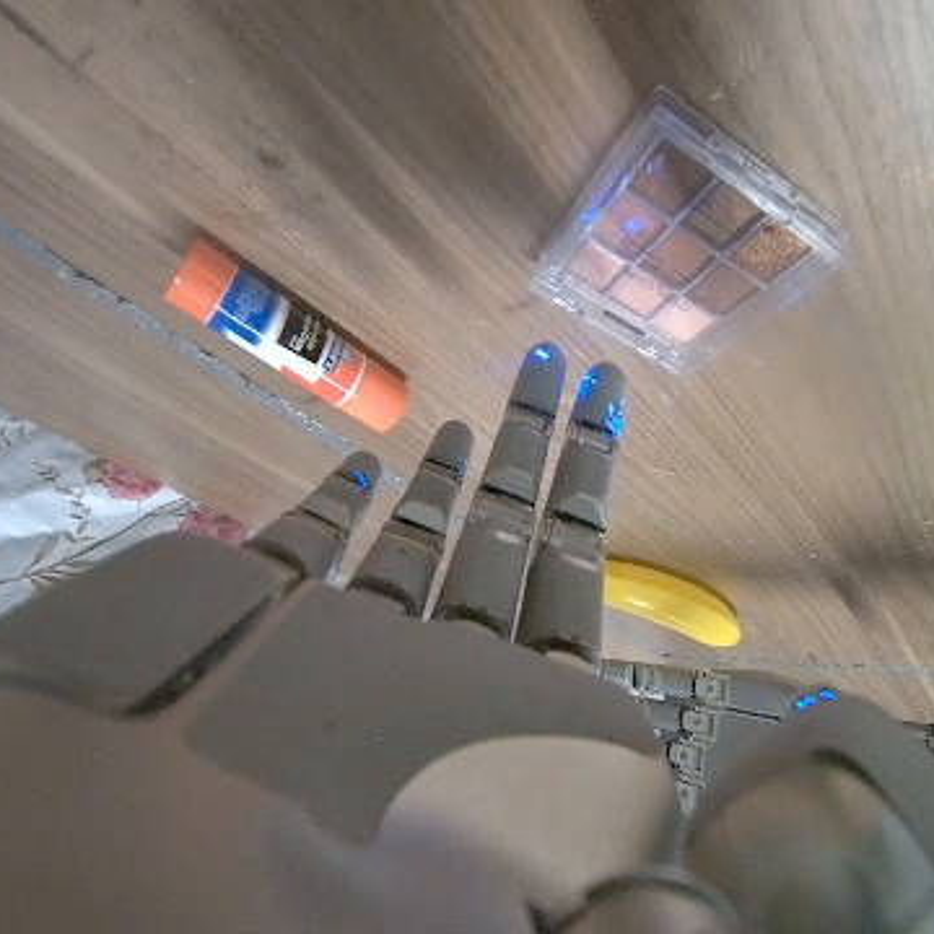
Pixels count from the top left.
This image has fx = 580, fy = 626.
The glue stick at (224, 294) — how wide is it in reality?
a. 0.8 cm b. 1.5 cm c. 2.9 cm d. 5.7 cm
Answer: c.
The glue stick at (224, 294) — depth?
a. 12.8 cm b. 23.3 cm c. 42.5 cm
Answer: b.
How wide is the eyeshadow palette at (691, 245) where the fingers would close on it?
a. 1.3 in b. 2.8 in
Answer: b.
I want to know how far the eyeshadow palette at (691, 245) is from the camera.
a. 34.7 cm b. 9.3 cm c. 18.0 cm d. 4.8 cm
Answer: c.
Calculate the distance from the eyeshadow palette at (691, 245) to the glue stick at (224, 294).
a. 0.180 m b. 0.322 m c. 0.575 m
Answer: a.
